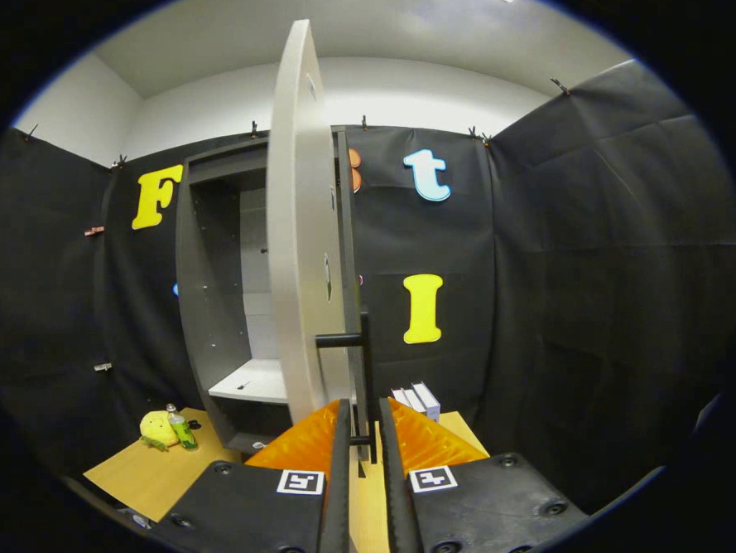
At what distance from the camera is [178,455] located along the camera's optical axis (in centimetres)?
47.9

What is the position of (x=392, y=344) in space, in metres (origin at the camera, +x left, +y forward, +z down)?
(-0.092, 0.998, 0.295)

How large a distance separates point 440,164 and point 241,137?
2.690ft

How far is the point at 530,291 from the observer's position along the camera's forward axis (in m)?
0.87

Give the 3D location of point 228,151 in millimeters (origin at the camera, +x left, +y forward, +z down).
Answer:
(295, 469, -312)

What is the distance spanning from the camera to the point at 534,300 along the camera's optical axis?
2.779ft

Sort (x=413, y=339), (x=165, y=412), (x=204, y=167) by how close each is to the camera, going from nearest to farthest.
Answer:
(x=204, y=167) < (x=165, y=412) < (x=413, y=339)

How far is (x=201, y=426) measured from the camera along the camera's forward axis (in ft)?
2.25

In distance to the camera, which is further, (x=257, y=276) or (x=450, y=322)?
(x=450, y=322)

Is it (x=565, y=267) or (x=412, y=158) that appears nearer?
(x=565, y=267)

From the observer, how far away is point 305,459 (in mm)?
75

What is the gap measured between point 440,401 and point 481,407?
0.25 m

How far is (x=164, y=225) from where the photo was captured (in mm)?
803

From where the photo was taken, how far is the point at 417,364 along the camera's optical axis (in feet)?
3.32

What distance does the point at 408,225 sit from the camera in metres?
1.00

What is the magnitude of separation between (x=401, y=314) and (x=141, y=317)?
3.384 ft

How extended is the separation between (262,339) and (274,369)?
14.1 cm

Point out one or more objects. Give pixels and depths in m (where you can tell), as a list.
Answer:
- shoe cabinet [208,291]: 0.563 m
- white shelf [256,382]: 0.559 m
- wooden table [156,477]
- small green bottle [182,429]: 0.512 m
- black bar handle [365,349]
